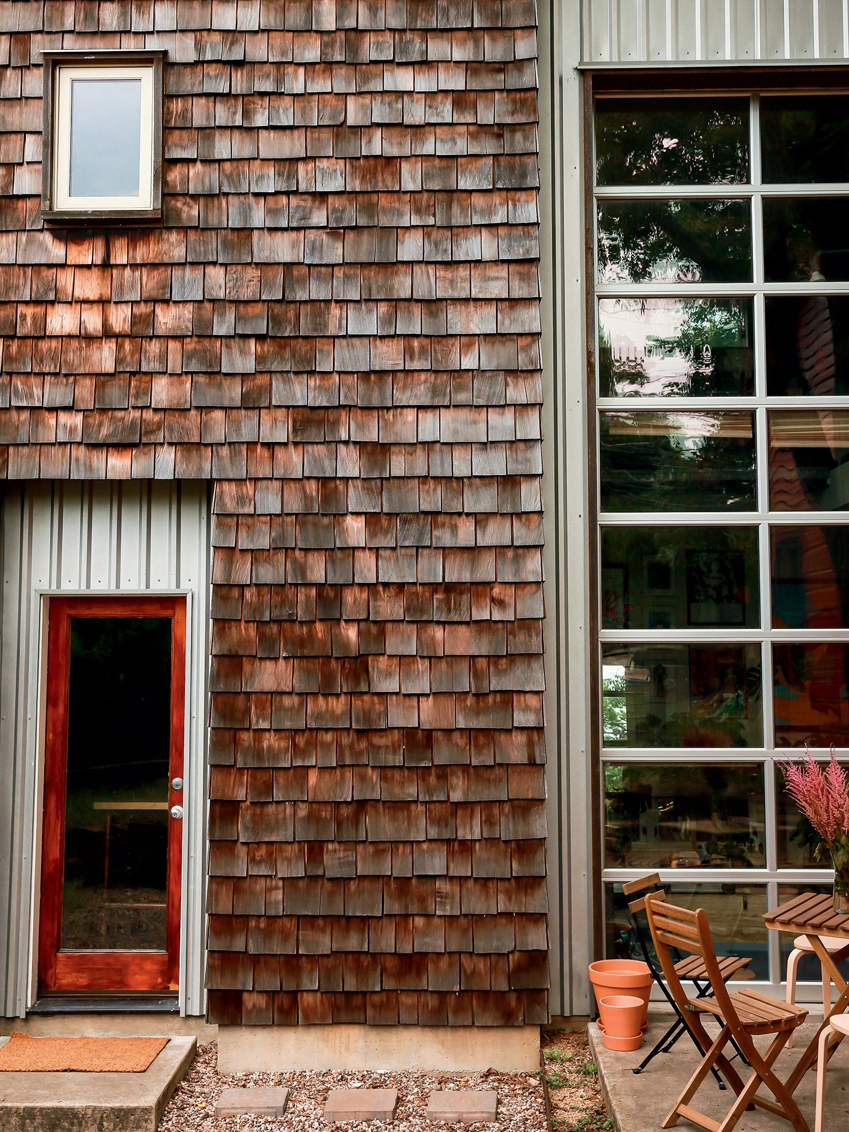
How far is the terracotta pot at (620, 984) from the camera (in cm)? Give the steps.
Opposite edges: (640, 961), (641, 1025)
Real size ≈ 27.5 cm
Size in pixels = √((641 - 640)² + (1025 - 961)²) = 64 px
Focal length ≈ 900 px
Depth = focal length · real size / size in pixels = 900 · 27.5 / 64 = 386.7 cm
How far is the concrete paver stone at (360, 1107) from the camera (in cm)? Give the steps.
Opposite edges: (325, 1105), (396, 1104)
Real size ≈ 28.3 cm
Size in pixels = √((396 - 325)² + (1105 - 1104)²) = 71 px
Depth = focal length · real size / size in pixels = 900 · 28.3 / 71 = 358.7 cm
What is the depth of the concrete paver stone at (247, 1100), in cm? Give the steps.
Opposite edges: (216, 1102), (287, 1101)
Real size ≈ 28.2 cm
Size in pixels = √((287 - 216)² + (1102 - 1101)²) = 71 px
Depth = focal length · real size / size in pixels = 900 · 28.2 / 71 = 357.5 cm
